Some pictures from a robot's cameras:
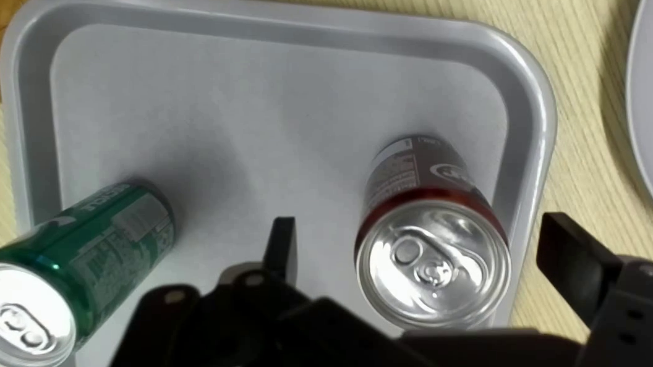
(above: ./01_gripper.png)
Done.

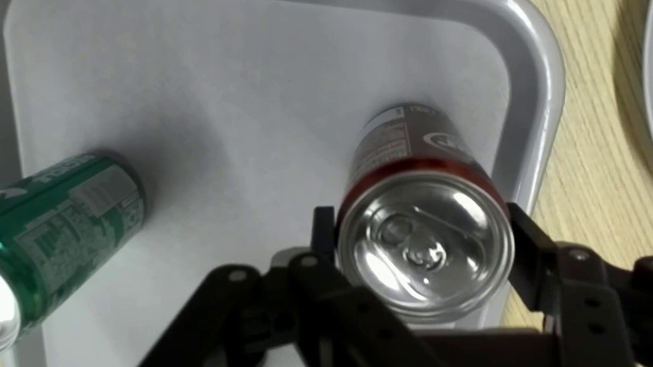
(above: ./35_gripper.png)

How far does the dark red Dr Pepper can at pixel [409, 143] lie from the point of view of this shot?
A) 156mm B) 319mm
A
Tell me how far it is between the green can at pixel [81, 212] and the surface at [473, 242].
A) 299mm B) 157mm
B
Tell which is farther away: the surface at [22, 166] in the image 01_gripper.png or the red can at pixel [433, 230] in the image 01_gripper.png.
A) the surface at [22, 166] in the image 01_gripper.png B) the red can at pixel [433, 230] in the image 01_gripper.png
A
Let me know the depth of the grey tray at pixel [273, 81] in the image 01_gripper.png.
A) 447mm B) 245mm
B
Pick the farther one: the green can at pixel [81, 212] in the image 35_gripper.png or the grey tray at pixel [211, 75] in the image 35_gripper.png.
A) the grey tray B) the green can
A
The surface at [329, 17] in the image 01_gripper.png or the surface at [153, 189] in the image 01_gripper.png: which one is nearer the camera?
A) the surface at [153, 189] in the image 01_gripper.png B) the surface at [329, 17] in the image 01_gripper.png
B
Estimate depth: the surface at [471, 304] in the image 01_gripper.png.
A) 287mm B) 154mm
B
